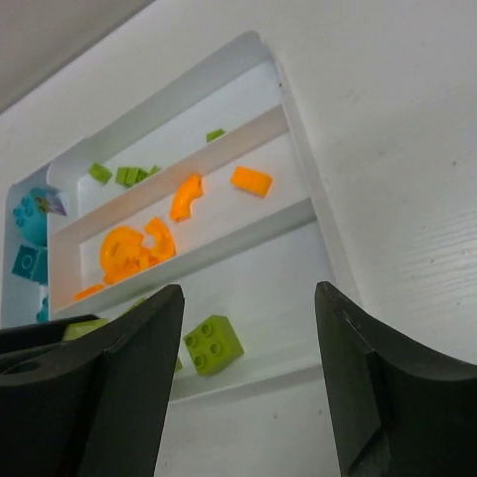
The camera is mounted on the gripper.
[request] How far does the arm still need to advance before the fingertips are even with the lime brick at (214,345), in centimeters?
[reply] 4.0
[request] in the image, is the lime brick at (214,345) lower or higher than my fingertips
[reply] lower
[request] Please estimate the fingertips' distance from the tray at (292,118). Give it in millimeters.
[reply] 180
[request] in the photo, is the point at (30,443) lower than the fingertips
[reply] yes
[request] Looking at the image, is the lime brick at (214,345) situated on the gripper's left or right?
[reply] left
